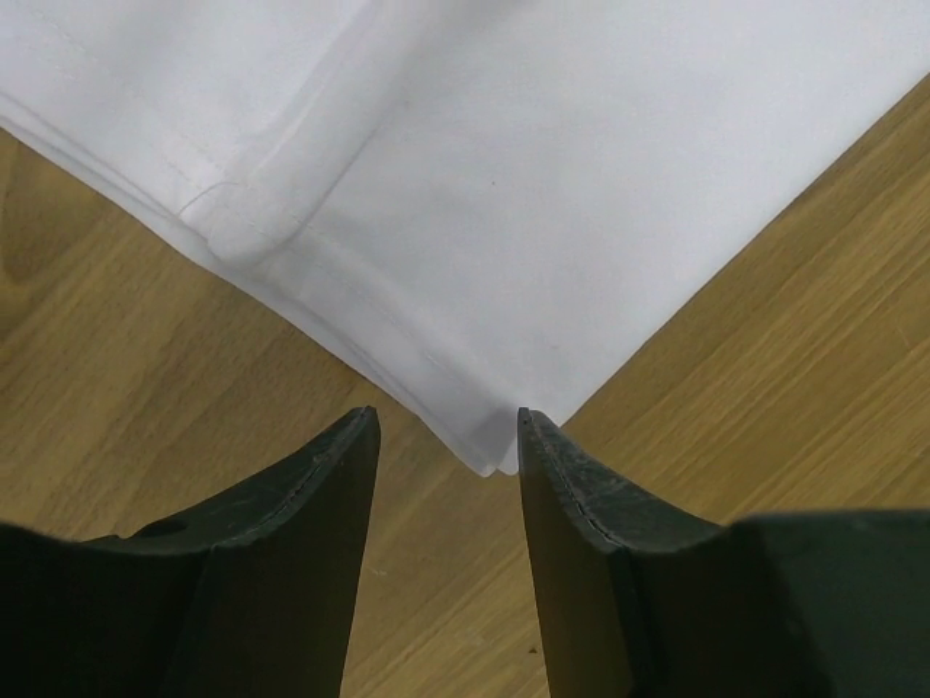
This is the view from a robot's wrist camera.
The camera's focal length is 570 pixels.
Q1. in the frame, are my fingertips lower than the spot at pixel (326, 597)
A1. no

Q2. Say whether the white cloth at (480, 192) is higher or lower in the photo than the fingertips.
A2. higher

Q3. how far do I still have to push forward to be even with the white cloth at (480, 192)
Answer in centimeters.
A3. 4.6 cm

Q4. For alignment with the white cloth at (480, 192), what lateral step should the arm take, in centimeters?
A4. right: 0.9 cm

